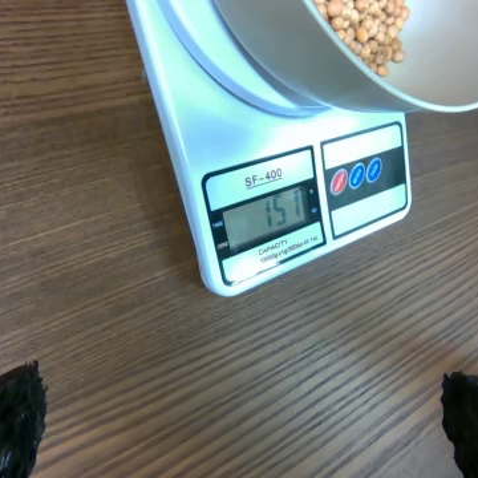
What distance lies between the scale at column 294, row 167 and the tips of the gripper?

0.144 metres.

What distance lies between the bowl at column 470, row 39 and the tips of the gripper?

0.195 metres.

